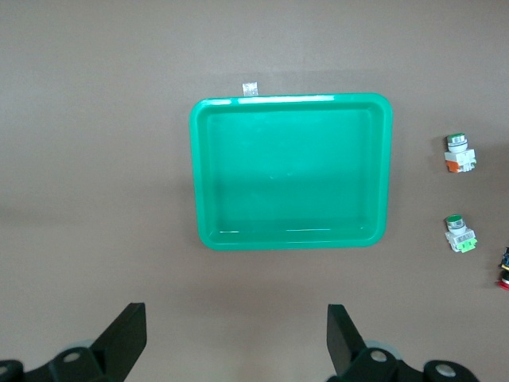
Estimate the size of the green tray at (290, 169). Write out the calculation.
Physical size ≈ 32.7 cm
Opposite edges: (193, 174), (389, 169)
Size in the image = √((389 - 193)² + (174 - 169)²) = 196 px
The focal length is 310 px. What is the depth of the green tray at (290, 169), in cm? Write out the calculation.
Distance from the camera = focal length × physical size / size in the image = 310 × 32.7 / 196 = 51.7 cm
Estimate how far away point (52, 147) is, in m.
0.542
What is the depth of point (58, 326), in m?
0.628
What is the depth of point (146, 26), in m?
0.495
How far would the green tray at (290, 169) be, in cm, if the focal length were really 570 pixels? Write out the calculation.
Distance from the camera = focal length × physical size / size in the image = 570 × 32.7 / 196 = 95.1 cm
